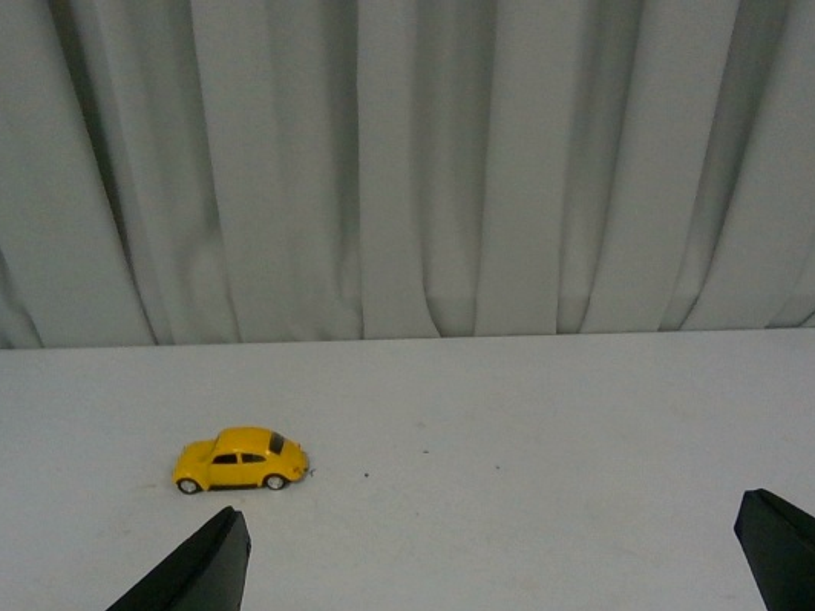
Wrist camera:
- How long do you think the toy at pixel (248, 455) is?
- about 0.095 m
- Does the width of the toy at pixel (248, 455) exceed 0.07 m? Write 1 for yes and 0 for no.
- 0
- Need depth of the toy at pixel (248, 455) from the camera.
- about 0.444 m
